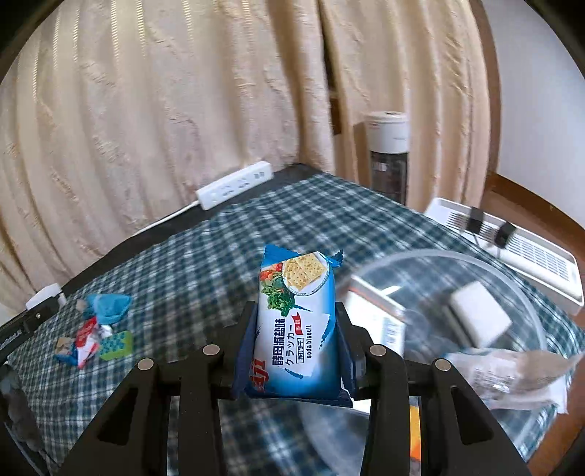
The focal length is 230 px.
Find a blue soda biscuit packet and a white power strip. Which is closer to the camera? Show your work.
Blue soda biscuit packet: pixel (295, 362), depth ≈ 8.9 cm
White power strip: pixel (234, 184), depth ≈ 48.7 cm
Comparison: 8.9 < 48.7
Answer: blue soda biscuit packet
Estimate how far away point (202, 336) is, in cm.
21.9
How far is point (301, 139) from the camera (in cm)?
51.6
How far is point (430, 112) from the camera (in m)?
0.575
